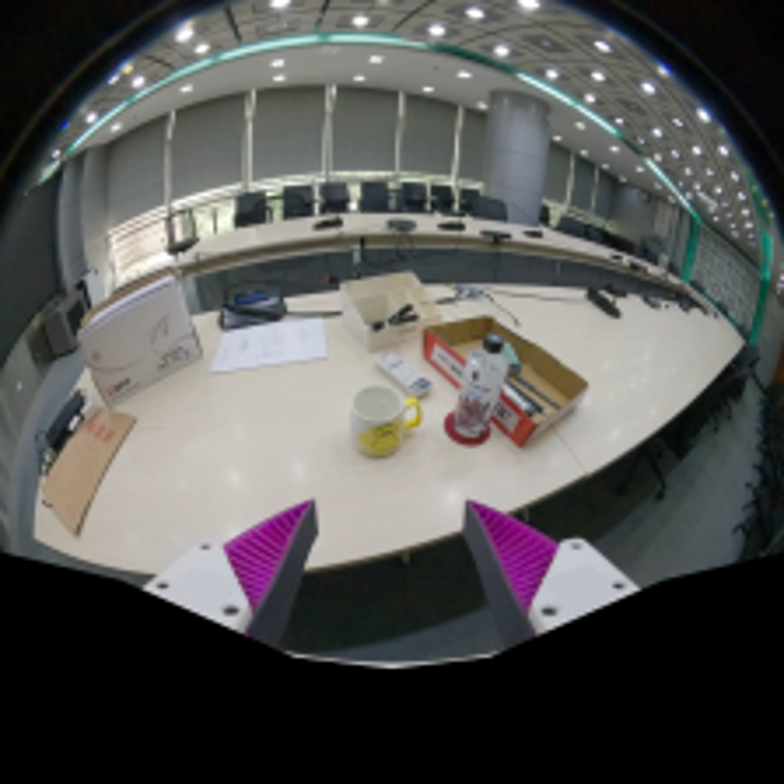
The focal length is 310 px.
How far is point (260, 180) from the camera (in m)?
3.706
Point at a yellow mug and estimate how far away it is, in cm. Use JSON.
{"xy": [379, 435], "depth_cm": 46.2}
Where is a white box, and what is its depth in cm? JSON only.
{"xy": [369, 299], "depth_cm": 75.3}
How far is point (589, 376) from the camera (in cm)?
71.4
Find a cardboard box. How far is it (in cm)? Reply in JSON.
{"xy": [446, 348], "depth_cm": 63.8}
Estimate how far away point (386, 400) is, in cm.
49.9
